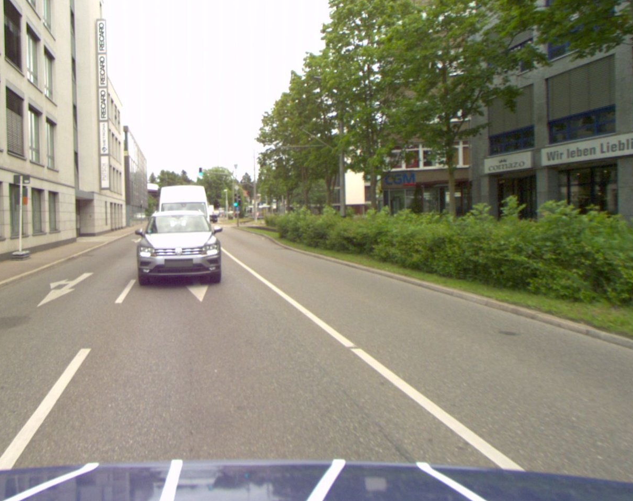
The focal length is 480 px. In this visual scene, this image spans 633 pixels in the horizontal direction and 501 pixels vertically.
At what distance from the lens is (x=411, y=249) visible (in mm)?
12588

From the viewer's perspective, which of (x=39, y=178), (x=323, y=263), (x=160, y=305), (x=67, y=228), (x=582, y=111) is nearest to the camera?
(x=160, y=305)

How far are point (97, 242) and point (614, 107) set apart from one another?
23802 mm

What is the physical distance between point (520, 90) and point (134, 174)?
51342 mm

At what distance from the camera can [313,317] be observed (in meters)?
7.89

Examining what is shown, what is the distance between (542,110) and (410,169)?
15.8 m

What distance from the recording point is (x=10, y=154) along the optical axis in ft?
50.2

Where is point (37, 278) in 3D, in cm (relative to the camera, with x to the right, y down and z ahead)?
(-779, 85, 1197)

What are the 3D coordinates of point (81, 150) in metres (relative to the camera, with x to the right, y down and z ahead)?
(-17.16, -7.32, 31.63)

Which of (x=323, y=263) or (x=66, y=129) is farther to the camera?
(x=66, y=129)

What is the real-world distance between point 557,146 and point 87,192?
81.9ft

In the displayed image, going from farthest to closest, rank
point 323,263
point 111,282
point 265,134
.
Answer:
point 265,134
point 323,263
point 111,282

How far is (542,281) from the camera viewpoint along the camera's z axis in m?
8.82

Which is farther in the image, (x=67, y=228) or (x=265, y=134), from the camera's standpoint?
(x=265, y=134)

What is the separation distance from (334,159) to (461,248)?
2425 cm

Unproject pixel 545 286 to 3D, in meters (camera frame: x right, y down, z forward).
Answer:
(3.32, 0.51, 8.91)

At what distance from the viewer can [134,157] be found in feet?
206

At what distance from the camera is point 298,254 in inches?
775

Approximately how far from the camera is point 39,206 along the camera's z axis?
19.2 meters

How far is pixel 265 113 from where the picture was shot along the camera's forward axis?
4811 centimetres

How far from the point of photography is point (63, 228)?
73.8ft

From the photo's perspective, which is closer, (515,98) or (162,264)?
(162,264)

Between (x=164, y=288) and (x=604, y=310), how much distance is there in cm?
750
